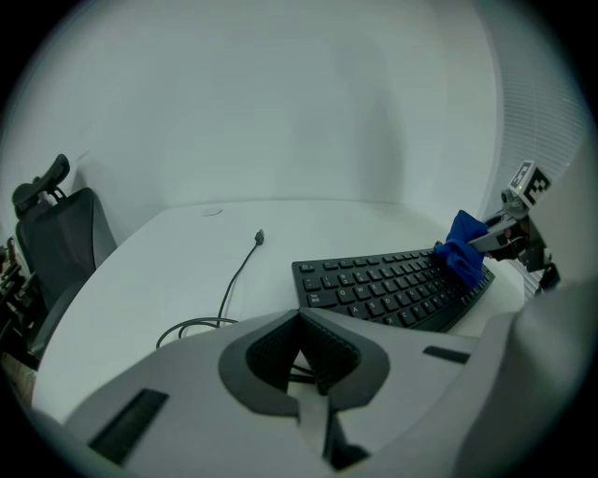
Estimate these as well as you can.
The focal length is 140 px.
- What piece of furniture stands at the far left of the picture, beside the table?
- An office chair
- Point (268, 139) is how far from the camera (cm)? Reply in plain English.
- In this image, the depth of point (268, 139) is roughly 35.0 cm.
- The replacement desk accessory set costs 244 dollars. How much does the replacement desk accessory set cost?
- The replacement desk accessory set costs 244 dollars.
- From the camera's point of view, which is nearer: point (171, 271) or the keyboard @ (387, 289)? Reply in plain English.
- Of point (171, 271) and the keyboard @ (387, 289), the camera is closer to the keyboard @ (387, 289).
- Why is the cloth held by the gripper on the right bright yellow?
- The cloth isn't yellow; it is blue.
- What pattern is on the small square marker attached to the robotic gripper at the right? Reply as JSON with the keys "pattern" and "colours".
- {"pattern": "checkered", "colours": ["black", "white"]}
